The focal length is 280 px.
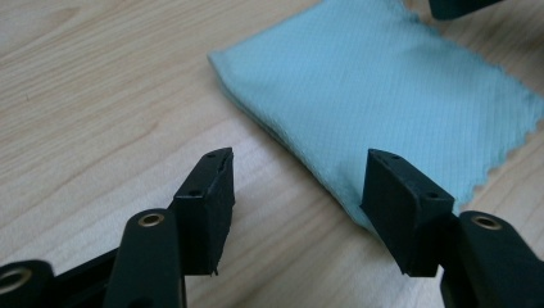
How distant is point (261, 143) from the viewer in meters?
0.127

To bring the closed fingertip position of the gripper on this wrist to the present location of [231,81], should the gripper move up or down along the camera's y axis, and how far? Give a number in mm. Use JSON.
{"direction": "up", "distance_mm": 42}

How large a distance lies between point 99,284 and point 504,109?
184 millimetres

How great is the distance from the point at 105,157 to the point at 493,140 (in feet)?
0.591

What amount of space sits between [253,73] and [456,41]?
0.128 m

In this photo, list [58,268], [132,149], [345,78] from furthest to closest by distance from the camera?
[345,78] → [132,149] → [58,268]

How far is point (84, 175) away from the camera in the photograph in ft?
0.373

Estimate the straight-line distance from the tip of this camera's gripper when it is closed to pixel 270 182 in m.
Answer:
0.013

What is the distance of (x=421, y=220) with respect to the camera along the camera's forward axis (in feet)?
0.222

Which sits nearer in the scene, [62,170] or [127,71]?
[62,170]

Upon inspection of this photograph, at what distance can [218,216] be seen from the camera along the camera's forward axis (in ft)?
0.255

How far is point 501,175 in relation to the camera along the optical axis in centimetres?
12.9

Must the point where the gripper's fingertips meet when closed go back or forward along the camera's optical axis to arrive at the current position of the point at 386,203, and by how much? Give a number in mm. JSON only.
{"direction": "back", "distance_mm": 33}

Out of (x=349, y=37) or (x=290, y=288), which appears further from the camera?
(x=349, y=37)

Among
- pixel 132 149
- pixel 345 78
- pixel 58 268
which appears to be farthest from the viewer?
pixel 345 78

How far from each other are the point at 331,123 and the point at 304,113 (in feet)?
0.044

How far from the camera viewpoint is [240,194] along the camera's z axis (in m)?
0.115

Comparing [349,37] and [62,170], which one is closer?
[62,170]

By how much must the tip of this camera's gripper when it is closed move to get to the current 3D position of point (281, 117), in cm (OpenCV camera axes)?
(-0.6, -2.3, 0.4)

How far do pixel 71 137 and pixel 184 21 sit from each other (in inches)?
3.44

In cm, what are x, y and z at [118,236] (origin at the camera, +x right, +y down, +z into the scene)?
(-5.8, 3.1, 10.4)

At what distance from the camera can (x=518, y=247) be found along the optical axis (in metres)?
0.057

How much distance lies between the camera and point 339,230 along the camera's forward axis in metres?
0.112

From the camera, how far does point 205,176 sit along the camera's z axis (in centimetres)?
7.7

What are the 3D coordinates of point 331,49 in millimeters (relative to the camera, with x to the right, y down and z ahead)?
(33, -58, 154)

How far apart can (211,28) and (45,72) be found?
8.5 centimetres

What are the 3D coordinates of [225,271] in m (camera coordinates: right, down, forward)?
(-0.017, 0.043, 0.102)
